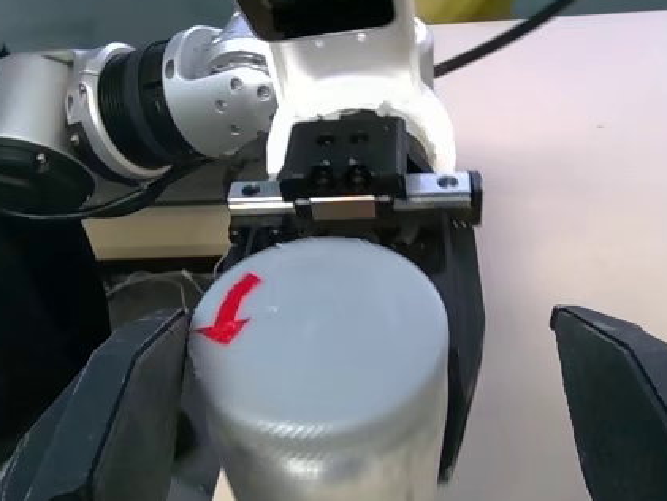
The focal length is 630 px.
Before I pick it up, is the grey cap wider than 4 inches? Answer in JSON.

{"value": false}

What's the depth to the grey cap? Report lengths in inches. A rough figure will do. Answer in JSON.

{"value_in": 5}

